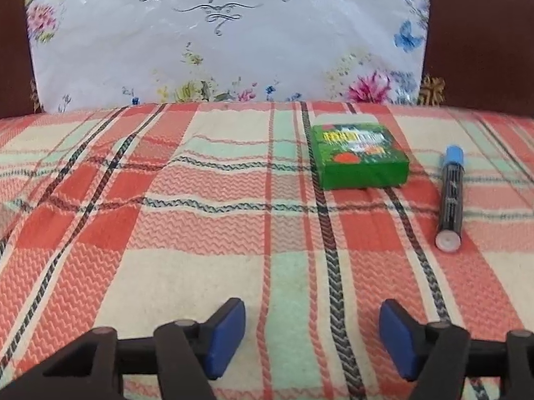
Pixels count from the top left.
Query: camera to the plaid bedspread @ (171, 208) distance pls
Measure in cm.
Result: 20.9 centimetres.
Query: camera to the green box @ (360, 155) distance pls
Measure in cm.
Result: 23.9 centimetres.
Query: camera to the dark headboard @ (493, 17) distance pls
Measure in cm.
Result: 37.1 centimetres.
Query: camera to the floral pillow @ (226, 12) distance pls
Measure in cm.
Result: 34.2 centimetres.
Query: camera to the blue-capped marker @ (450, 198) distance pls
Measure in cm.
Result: 22.7 centimetres.
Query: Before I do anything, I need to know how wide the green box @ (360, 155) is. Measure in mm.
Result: 60 millimetres.
